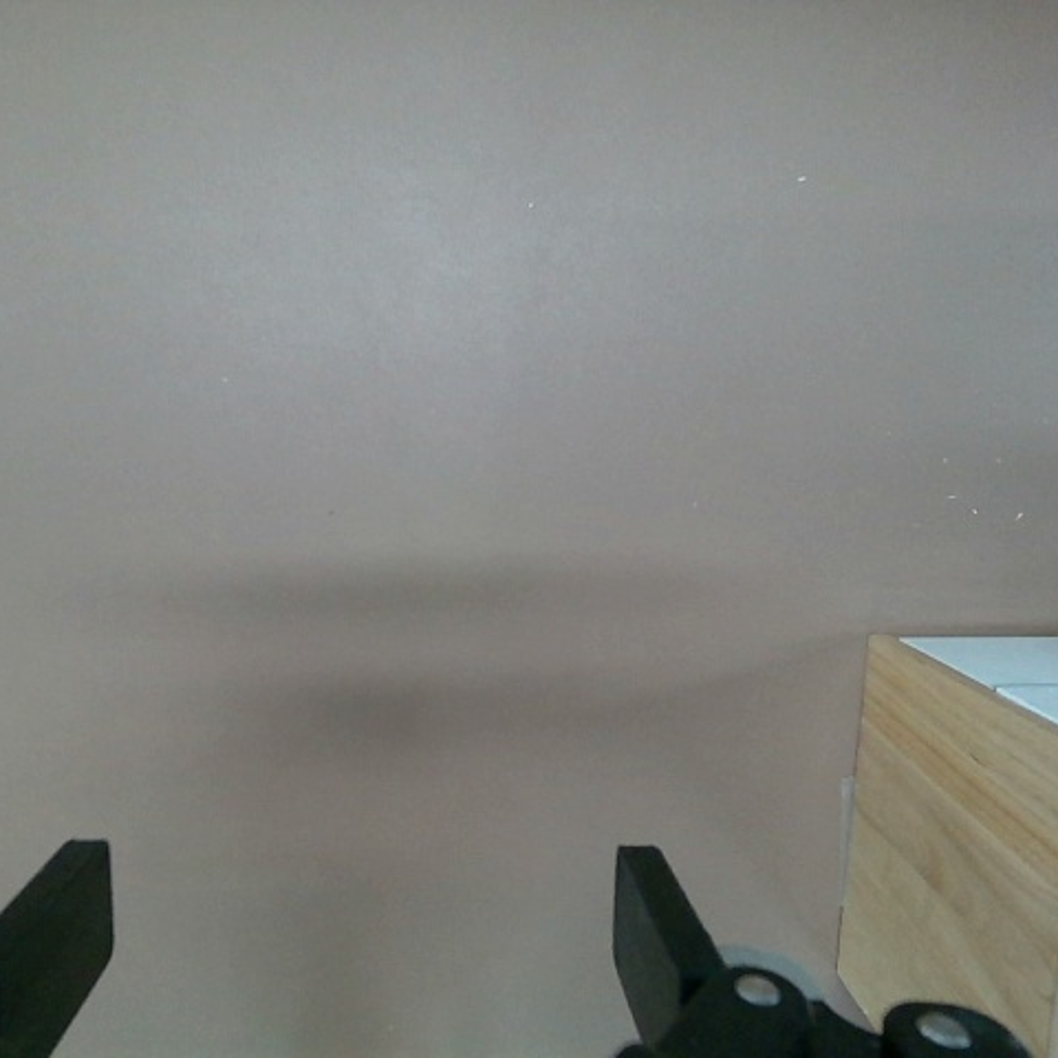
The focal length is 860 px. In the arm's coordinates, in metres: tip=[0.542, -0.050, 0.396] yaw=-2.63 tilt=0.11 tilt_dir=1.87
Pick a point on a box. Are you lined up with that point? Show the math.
Box: at (979, 902)
Spot straight below the gripper: (420, 512)
Offset right in the image ≈ 0.299 m
Offset up in the image ≈ -0.191 m
Image right, in the arm's axes = (cos(yaw), sin(yaw)) = (cos(-2.63), sin(-2.63)) = (-0.872, -0.490)
Image up, in the arm's axes = (-sin(yaw), cos(yaw)) = (0.490, -0.872)
Move = offset right * image right + offset up * image up = 0.299 * (-0.872, -0.490) + (-0.191) * (0.490, -0.872) = (-0.354, 0.020) m
Goal = tip + move = (0.542, -0.050) + (-0.354, 0.020) = (0.188, -0.030) m
Distance to move = sqrt((-0.354)^2 + 0.020^2) = 0.355 m
Lined up (within 0.02 m)? 0.355 >= 0.02, so no
